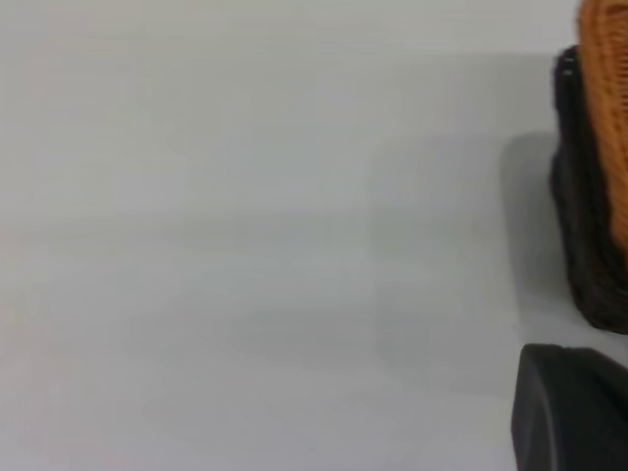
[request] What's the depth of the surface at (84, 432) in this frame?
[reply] 14.3 inches
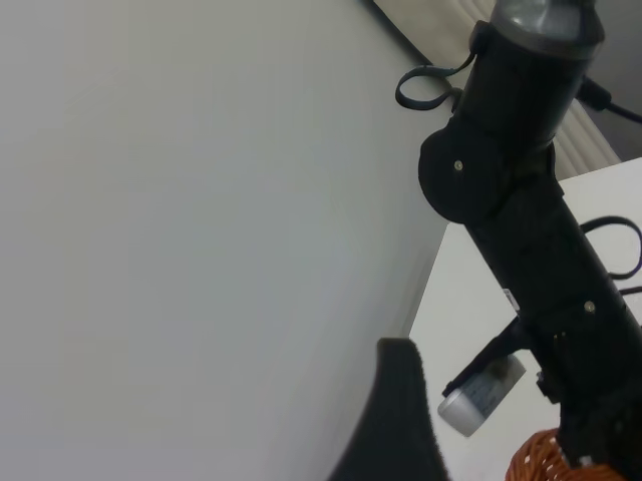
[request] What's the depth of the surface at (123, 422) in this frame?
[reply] 24.8 inches
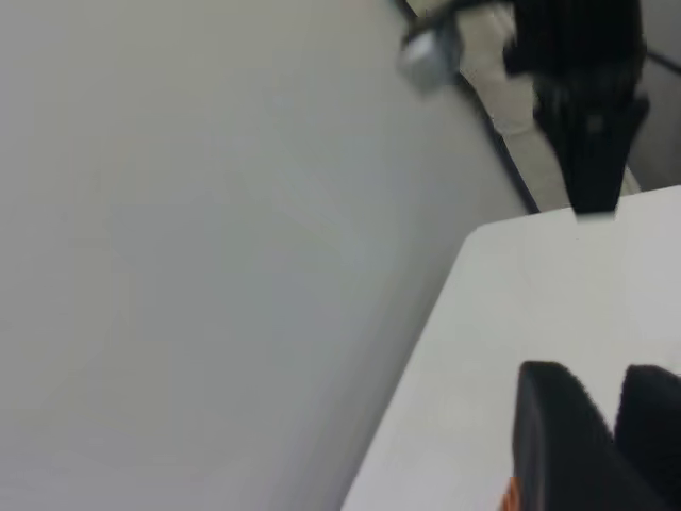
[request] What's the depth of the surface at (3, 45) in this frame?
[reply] 23.2 inches
